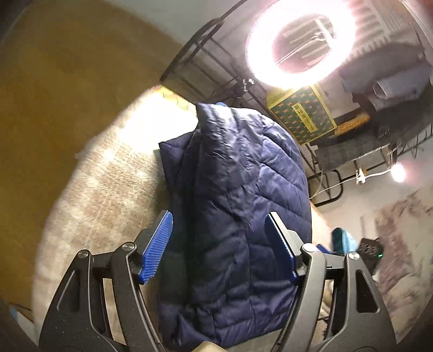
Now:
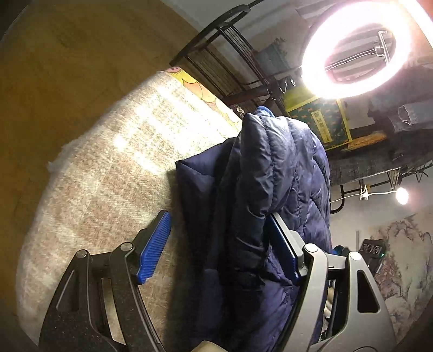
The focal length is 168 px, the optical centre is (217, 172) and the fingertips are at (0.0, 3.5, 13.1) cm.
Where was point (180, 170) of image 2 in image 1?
[163, 150]
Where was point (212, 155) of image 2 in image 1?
[184, 139]
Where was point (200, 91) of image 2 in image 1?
[176, 100]
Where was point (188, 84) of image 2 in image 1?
[167, 96]
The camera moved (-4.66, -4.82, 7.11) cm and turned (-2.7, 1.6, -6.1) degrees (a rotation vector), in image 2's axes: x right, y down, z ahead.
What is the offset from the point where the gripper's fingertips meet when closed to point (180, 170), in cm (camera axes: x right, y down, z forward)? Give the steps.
Match in image 1: (163, 150)
Lens distortion: too large to triangulate
Estimated depth ≈ 13.2 cm
Right of the camera = (x - centre x) × depth / focal length = (180 - 217) × 13.2 / 168 = -2.9 cm
Down from the camera = (y - centre y) × depth / focal length = (170 - 172) × 13.2 / 168 = -0.2 cm
From the fingertips = (right, down, depth) - fingertips = (-2.9, -0.2, 13.2) - (0.0, 3.5, 13.1) = (-2.9, -3.7, 0.1) cm
Is that point where the fingertips would close? no
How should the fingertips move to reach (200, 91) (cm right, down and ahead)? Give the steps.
Match in image 1: (176, 100)
Lens distortion: too large to triangulate
Estimated depth ≈ 20.7 cm
Right of the camera ≈ -2.2 cm
Down from the camera ≈ -11.0 cm
From the fingertips = (right, down, depth) - fingertips = (-2.2, -11.0, 20.7) - (0.0, 3.5, 13.1) = (-2.2, -14.5, 7.6) cm
Is that point where the fingertips would close? no
